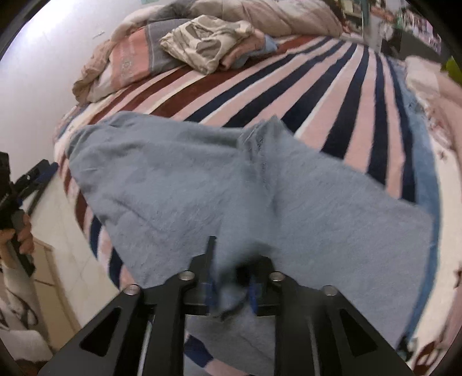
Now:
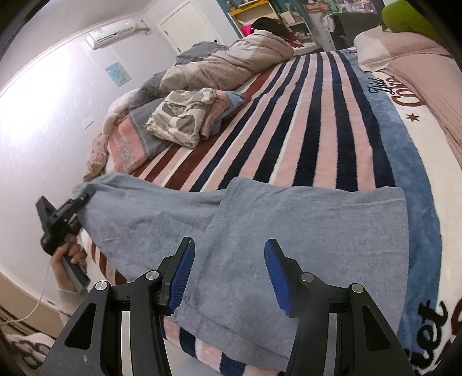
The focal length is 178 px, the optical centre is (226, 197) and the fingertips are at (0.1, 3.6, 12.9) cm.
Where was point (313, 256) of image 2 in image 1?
[345, 250]
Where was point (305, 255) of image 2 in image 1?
[337, 246]
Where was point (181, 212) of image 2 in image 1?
[182, 144]
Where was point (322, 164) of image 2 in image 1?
[355, 145]
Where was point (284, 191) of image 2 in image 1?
[324, 159]
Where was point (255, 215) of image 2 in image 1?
[288, 173]
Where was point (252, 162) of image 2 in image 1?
[277, 108]
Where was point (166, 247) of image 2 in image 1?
[151, 179]
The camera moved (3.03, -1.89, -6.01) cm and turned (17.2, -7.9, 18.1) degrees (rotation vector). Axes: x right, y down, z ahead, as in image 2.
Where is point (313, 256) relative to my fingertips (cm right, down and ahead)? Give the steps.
In image 1: (345, 250)
Lens distortion: too large to triangulate
Depth by eye ≈ 15.8 cm
Right of the camera ≈ 8.8 cm
Down from the camera ≈ 6.0 cm
Offset = (right, down, depth) - fingertips = (8.8, 6.0, 15.8) - (0.1, 3.6, 12.9) = (8.7, 2.4, 2.9) cm
Is that point where the fingertips would close? no
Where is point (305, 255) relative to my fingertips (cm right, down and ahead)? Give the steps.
In image 1: (337, 246)
Lens distortion: large, but it has little effect on this depth
With the camera's turn undone = (337, 246) rotated by (-17.2, 7.9, -18.1) degrees = (413, 267)
Parallax in x = 413 - 305 = 108 px
Pixels from centre = 413 - 226 = 187 px
Depth = (focal length × move right - pixels from centre × move ahead) / parallax = (178 × 3.03 - 187 × (-6.01)) / 108 = (539.34 - (-1123.87)) / 108 = 1663.21 / 108 = 15.4 cm
Right of the camera ≈ 7.6 cm
Down from the camera ≈ 5.6 cm
Offset = (right, down, depth) - fingertips = (7.6, 5.6, 15.4) - (0.1, 3.6, 12.9) = (7.5, 2.0, 2.5) cm
Is that point where the fingertips would close? no
